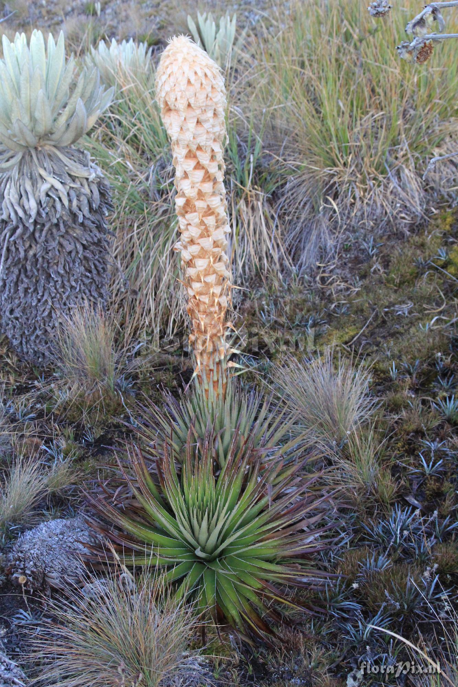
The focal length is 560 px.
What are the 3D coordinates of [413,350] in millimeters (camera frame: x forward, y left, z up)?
(3410, -1120, -45)

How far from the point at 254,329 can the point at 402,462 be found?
1.39 meters

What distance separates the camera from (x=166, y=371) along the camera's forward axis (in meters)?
3.74

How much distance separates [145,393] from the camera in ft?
11.6

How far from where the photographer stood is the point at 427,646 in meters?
2.07

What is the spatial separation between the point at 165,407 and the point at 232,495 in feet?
2.18

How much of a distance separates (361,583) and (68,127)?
2.82 metres

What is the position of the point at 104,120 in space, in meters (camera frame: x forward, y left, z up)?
(4.69, 1.04, 1.85)

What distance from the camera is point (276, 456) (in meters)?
2.25

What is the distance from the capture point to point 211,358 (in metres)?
2.36

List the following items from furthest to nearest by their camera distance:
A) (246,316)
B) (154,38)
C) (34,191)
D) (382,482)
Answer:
(154,38), (246,316), (34,191), (382,482)

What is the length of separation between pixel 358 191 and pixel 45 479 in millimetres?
2871

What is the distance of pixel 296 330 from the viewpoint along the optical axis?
378 centimetres

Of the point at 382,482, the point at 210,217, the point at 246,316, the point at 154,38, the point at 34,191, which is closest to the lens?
the point at 210,217

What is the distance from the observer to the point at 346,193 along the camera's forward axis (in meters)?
4.14

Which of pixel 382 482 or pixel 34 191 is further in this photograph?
pixel 34 191

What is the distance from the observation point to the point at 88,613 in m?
1.86

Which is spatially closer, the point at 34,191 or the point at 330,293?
the point at 34,191

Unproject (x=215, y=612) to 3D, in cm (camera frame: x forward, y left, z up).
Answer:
(200, 5, -96)

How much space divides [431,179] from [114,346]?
2.64 meters

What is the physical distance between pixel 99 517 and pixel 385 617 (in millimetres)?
1283

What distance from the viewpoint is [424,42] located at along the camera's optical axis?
1.91 metres

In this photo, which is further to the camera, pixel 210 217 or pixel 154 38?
pixel 154 38
